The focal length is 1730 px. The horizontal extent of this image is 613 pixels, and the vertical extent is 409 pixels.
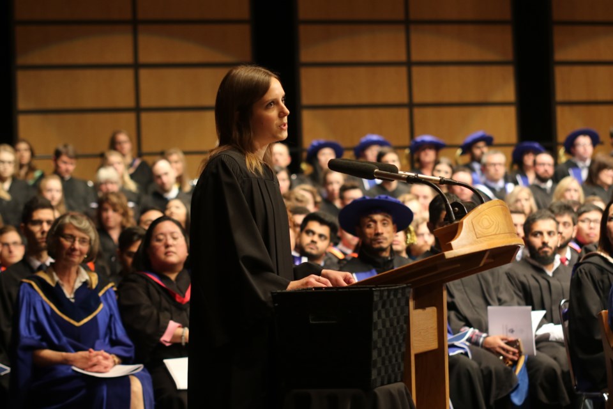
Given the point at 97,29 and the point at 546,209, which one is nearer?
the point at 546,209

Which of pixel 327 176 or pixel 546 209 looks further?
pixel 327 176

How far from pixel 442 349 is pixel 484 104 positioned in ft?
62.1

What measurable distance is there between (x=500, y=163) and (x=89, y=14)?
264 inches

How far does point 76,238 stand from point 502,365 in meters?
2.93

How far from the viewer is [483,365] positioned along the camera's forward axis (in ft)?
37.3

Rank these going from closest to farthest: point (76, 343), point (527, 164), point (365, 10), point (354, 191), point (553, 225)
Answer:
point (76, 343), point (553, 225), point (354, 191), point (527, 164), point (365, 10)

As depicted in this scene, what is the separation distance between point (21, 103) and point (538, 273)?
421 inches

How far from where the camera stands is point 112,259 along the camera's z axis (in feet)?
47.7

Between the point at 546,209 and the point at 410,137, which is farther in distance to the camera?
the point at 410,137

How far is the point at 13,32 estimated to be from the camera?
22484mm

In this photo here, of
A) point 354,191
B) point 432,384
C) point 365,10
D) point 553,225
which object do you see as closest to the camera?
point 432,384

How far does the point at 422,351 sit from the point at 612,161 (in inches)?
507

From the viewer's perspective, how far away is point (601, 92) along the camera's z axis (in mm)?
25656

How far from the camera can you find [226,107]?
595 centimetres

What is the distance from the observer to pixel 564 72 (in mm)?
25156

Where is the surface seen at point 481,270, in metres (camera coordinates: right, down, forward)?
(0.62, 0.23, 6.17)

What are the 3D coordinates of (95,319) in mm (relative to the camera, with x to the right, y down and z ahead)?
(-1313, 717, 10773)

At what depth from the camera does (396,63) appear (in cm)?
2480

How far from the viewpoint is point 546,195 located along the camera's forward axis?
18.9 metres

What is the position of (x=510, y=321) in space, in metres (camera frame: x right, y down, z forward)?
(1.35, 0.77, 11.42)

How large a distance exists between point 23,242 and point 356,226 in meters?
3.38

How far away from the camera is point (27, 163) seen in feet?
60.2
